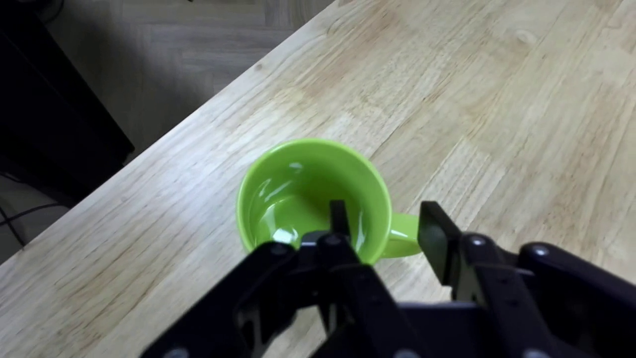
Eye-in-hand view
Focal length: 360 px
camera depth of the surface at (107, 90): 1.12 m
estimated 3D distance, the surface at (533, 183) to the surface at (148, 128): 1.05 m
the surface at (361, 308) vs the surface at (119, 114) farther: the surface at (119, 114)
depth at the surface at (77, 282): 0.25 m
camera range to the surface at (148, 128): 1.09 m
camera depth of the surface at (575, 62): 0.40 m
the surface at (533, 183) camera depth: 0.34 m
